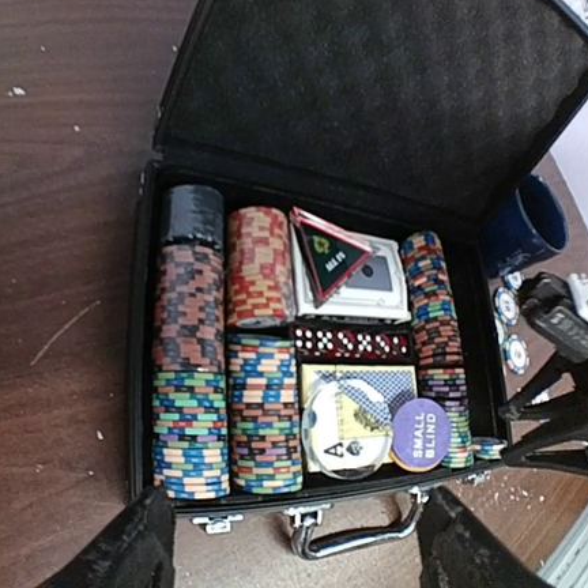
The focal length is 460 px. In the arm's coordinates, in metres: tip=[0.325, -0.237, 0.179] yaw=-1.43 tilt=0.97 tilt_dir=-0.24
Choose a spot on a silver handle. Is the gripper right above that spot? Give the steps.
Silver handle: at (354, 539)
Spot straight below the gripper: (152, 485)
Gap right in the image: about 0.131 m
Gap up in the image: about -0.035 m
Image right, in the arm's axes = (cos(yaw), sin(yaw)) = (cos(-1.43), sin(-1.43)) = (0.140, -0.990)
Image up, in the arm's axes = (-sin(yaw), cos(yaw)) = (0.990, 0.140)
Move = gap right * image right + gap up * image up = 0.131 * (0.140, -0.990) + (-0.035) * (0.990, 0.140) = (-0.016, -0.135) m
New position = tip + move = (0.325, -0.237) + (-0.016, -0.135) = (0.309, -0.372) m
Distance to move = sqrt((-0.016)^2 + (-0.135)^2) = 0.136 m
Lined up (within 0.02 m)? 0.136 >= 0.02, so no
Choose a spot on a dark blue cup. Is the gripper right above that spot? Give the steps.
Dark blue cup: at (527, 233)
Spot straight below the gripper: (152, 485)
Gap right in the image: about 0.277 m
Gap up in the image: about 0.199 m
Image right, in the arm's axes = (cos(yaw), sin(yaw)) = (cos(-1.43), sin(-1.43)) = (0.140, -0.990)
Image up, in the arm's axes = (-sin(yaw), cos(yaw)) = (0.990, 0.140)
Move = gap right * image right + gap up * image up = 0.277 * (0.140, -0.990) + 0.199 * (0.990, 0.140) = (0.236, -0.246) m
New position = tip + move = (0.325, -0.237) + (0.236, -0.246) = (0.561, -0.483) m
Distance to move = sqrt(0.236^2 + (-0.246)^2) = 0.341 m
Lined up (within 0.02 m)? 0.341 >= 0.02, so no
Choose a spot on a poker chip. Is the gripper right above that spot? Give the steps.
Poker chip: at (515, 349)
Spot straight below the gripper: (152, 485)
Gap right in the image: about 0.341 m
Gap up in the image: about 0.123 m
Image right, in the arm's axes = (cos(yaw), sin(yaw)) = (cos(-1.43), sin(-1.43)) = (0.140, -0.990)
Image up, in the arm's axes = (-sin(yaw), cos(yaw)) = (0.990, 0.140)
Move = gap right * image right + gap up * image up = 0.341 * (0.140, -0.990) + 0.123 * (0.990, 0.140) = (0.170, -0.320) m
New position = tip + move = (0.325, -0.237) + (0.170, -0.320) = (0.495, -0.557) m
Distance to move = sqrt(0.170^2 + (-0.320)^2) = 0.362 m
Lined up (within 0.02 m)? 0.362 >= 0.02, so no
